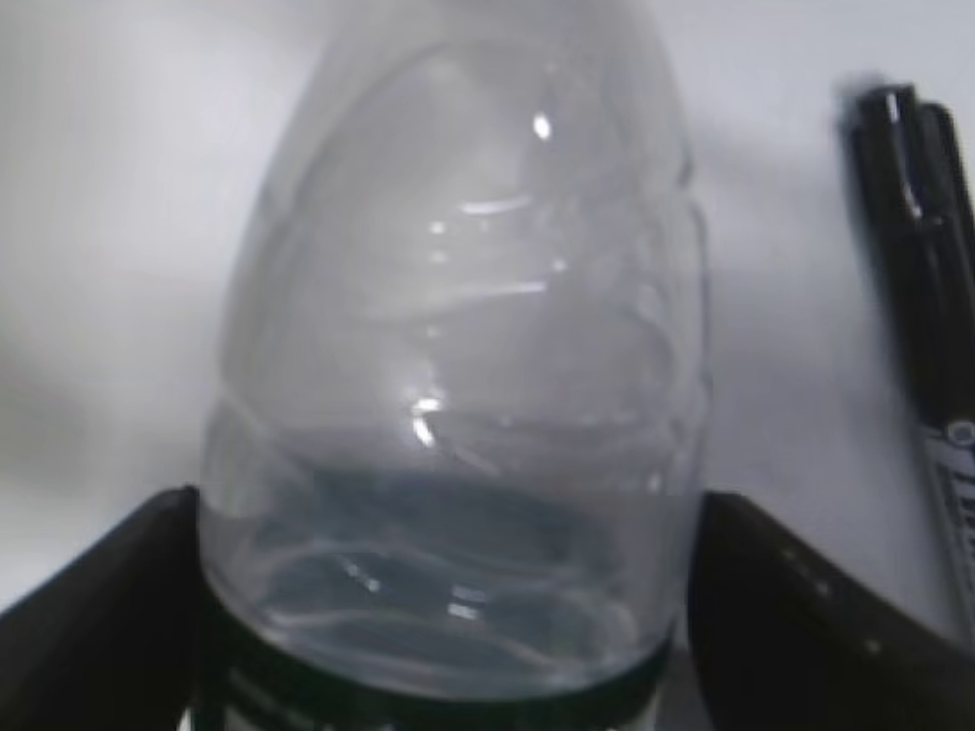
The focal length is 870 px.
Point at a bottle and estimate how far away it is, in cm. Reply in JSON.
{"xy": [450, 487], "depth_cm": 13.3}
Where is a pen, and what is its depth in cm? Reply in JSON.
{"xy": [904, 147], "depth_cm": 11.7}
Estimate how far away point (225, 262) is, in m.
0.135
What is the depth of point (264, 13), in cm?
12.6
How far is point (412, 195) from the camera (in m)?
0.128
